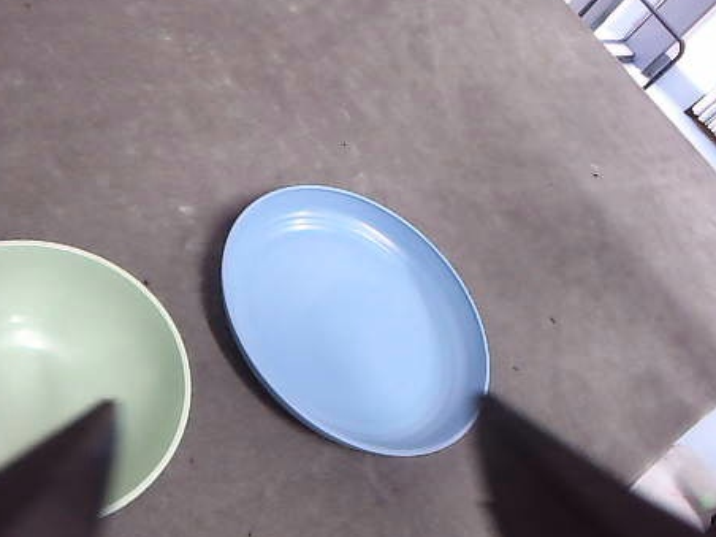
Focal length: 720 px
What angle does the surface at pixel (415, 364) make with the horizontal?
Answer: Roughly 4 deg
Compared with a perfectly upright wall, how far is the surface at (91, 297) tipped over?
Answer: Roughly 33 deg
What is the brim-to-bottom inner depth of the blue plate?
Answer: Roughly 2 centimetres
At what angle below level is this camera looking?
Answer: Roughly 42 deg
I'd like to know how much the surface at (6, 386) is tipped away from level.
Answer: Roughly 7 deg
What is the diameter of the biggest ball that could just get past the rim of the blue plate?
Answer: Roughly 19 centimetres
